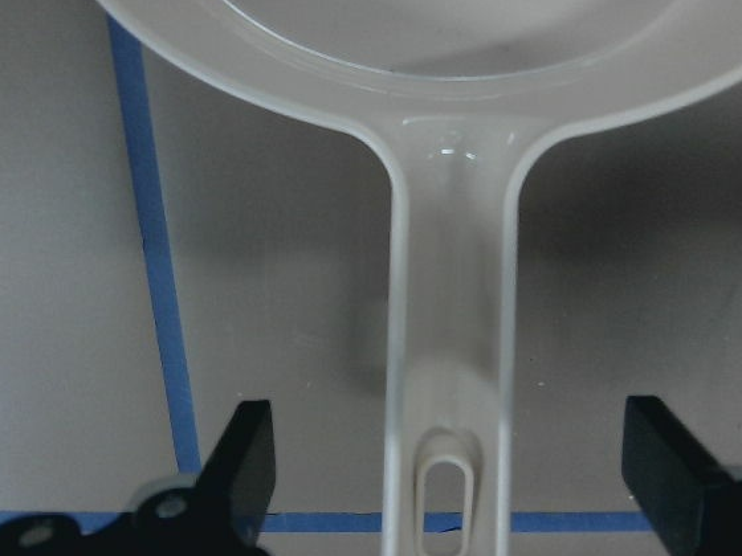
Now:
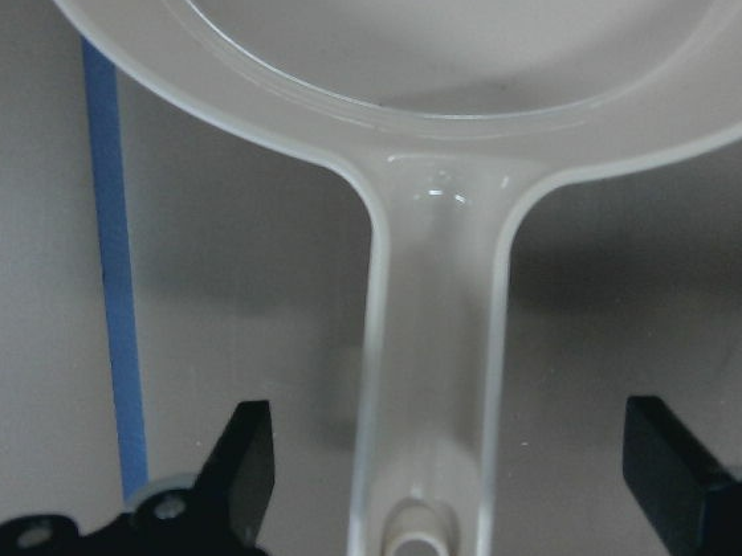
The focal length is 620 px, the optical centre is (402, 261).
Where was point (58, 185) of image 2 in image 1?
[97, 162]
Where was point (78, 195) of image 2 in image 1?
[116, 170]
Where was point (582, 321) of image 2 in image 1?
[591, 266]
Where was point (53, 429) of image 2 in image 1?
[107, 386]
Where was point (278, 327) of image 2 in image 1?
[307, 285]
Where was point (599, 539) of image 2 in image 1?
[613, 469]
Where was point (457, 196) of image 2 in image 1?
[468, 154]
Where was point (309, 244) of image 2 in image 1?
[331, 206]
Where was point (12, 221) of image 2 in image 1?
[57, 197]
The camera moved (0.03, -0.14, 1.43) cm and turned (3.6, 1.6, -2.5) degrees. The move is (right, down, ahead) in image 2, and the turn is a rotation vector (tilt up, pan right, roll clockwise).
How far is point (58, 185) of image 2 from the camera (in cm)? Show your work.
Match in image 1: (97, 162)
Lens distortion: small
With the camera's turn undone = (97, 162) rotated by (-3.6, -1.6, 2.5) degrees = (82, 187)
Shift in x = 82 - 58 = 24 px
Pixels from centre = 82 - 402 = -320 px
Depth = (focal length · move right - pixels from centre · move ahead) / shift = (620 · 0.03 - (-320) · 1.43) / 24 = (18.6 - (-457.6)) / 24 = 476.2 / 24 = 19.8 cm
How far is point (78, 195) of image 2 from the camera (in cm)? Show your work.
Match in image 1: (116, 170)
Lens distortion: small
With the camera's turn undone = (116, 170) rotated by (-3.6, -1.6, 2.5) degrees = (101, 196)
Shift in x = 101 - 78 = 23 px
Pixels from centre = 101 - 402 = -301 px
Depth = (focal length · move right - pixels from centre · move ahead) / shift = (620 · 0.03 - (-301) · 1.43) / 23 = (18.6 - (-430.43)) / 23 = 449.03 / 23 = 19.5 cm
